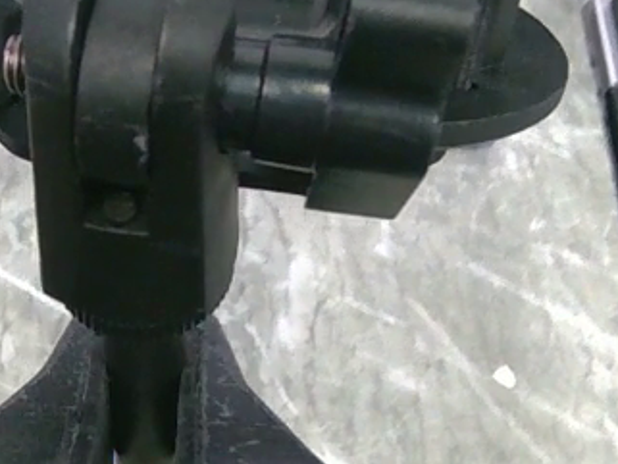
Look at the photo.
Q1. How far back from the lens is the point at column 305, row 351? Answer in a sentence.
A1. The z-distance from the camera to the point at column 305, row 351 is 0.378 metres.

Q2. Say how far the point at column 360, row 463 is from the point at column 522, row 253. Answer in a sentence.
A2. The distance of the point at column 360, row 463 from the point at column 522, row 253 is about 0.146 metres.

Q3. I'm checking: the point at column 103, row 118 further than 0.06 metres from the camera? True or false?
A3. True

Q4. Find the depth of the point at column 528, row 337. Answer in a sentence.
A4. Looking through the camera, the point at column 528, row 337 is about 0.412 metres away.

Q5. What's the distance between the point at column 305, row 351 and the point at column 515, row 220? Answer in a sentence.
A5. The real-world distance between the point at column 305, row 351 and the point at column 515, row 220 is approximately 0.141 metres.

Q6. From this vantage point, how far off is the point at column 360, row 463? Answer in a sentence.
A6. Measured from the camera, the point at column 360, row 463 is 0.358 metres away.

